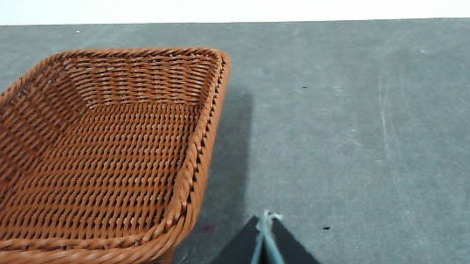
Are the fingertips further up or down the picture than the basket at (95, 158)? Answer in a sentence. In the picture, the fingertips appear further down.
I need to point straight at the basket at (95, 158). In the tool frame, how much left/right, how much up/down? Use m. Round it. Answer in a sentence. To line the gripper up with the basket at (95, 158) in its own frame, it should move 0.15 meters to the left and 0.06 meters down.
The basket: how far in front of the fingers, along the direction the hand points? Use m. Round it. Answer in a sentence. The basket lies ahead of the gripper tips, along the gripper axis, by 0.20 meters.
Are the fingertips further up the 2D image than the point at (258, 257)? Yes.
